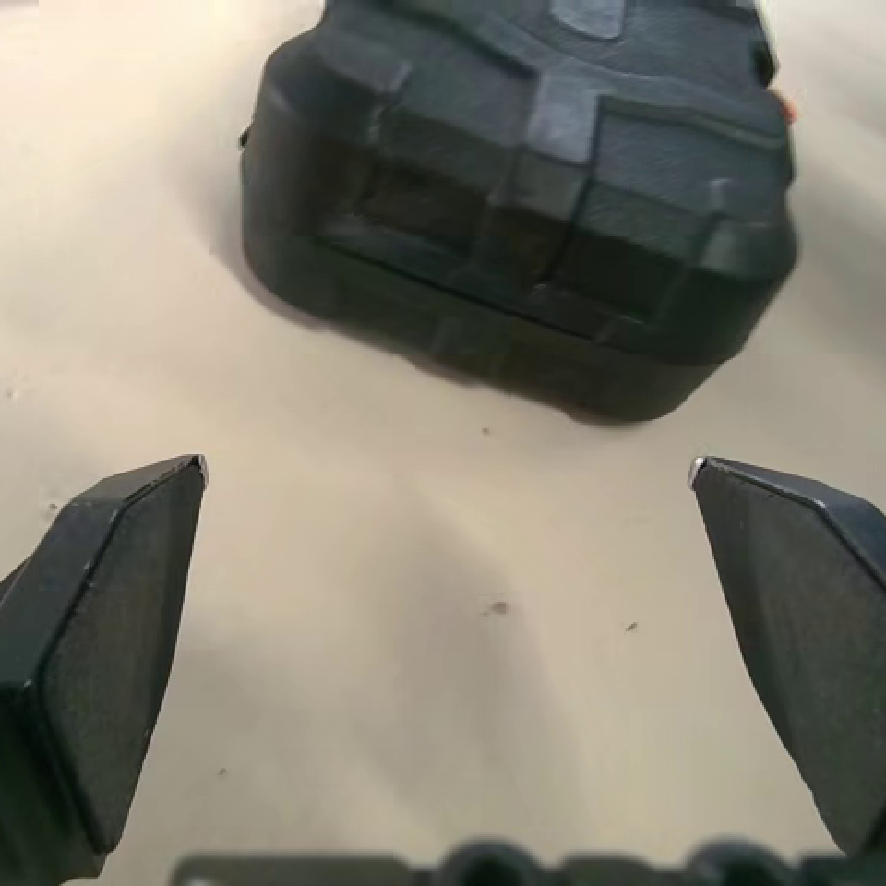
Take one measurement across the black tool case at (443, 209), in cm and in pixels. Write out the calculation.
Physical span ≈ 11.8 cm
Opposite edges: (244, 209), (787, 209)
Apparent span = 787 − 244 = 543 px
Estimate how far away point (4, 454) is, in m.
0.134
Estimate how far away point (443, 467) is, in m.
0.158
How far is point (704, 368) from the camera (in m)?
0.163
